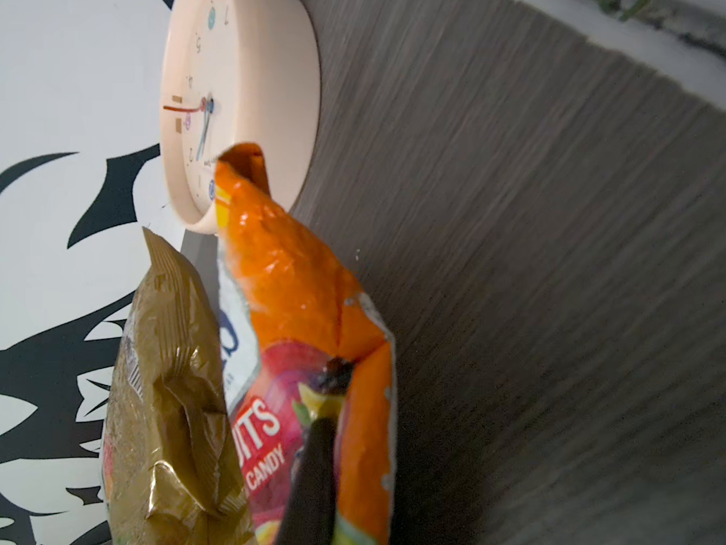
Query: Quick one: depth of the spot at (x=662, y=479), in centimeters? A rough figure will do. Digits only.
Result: 8
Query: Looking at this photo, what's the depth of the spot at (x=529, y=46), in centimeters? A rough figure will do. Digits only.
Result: 10
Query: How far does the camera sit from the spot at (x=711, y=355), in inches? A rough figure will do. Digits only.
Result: 3
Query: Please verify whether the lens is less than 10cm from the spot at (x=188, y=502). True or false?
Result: False
